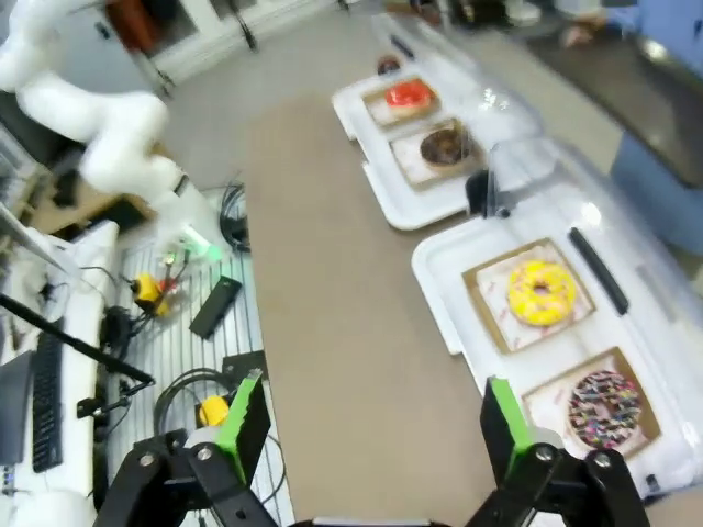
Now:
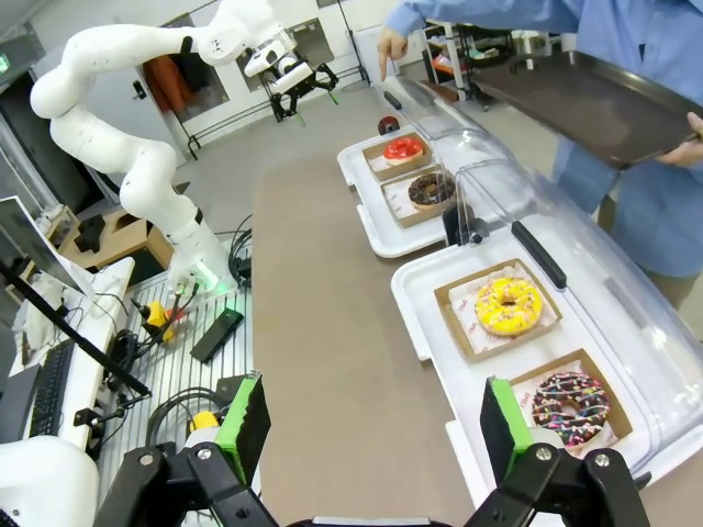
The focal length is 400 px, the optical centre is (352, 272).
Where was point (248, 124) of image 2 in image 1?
[223, 56]
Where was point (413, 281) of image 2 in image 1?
[436, 259]
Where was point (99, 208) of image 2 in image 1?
[73, 161]
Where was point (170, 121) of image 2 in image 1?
[139, 59]
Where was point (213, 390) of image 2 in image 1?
[219, 370]
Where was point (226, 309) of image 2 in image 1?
[222, 276]
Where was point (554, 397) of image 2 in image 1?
[590, 400]
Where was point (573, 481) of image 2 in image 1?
on the gripper
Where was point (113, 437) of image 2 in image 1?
[119, 426]
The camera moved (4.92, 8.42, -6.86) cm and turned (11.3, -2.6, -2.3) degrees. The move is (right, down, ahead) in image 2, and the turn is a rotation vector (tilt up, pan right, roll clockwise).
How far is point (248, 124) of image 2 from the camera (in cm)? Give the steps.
In image 1: (223, 56)
Lens distortion: too large to triangulate
Depth by eye ≈ 412.6 cm
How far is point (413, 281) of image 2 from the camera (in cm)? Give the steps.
In image 1: (436, 259)
Lens distortion: small
Corrected for the turn = (436, 259) rotated by (-11.3, 2.6, 2.3) degrees = (455, 343)
Parallax in y = 343 - 281 = 62 px
Pixels from centre = 343 - 272 = 71 px
Depth = (focal length × move down - pixels from centre × move ahead) / parallax = (400 × 8.42 - 71 × (-6.86)) / 62 = (3368 - (-487.06)) / 62 = 3855.06 / 62 = 62.2 cm
